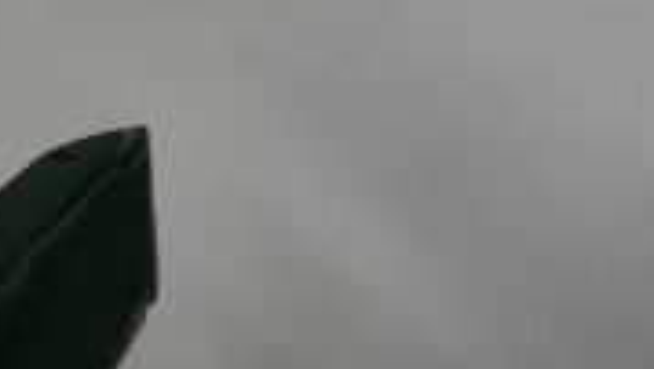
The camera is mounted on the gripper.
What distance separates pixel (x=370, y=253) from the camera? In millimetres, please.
149 mm
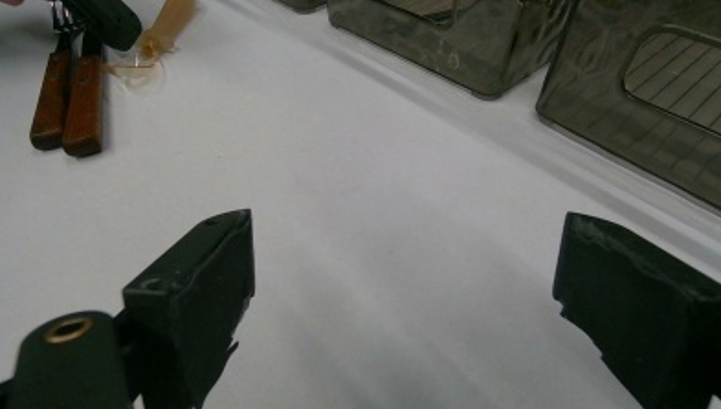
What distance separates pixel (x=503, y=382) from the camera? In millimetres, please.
124 mm
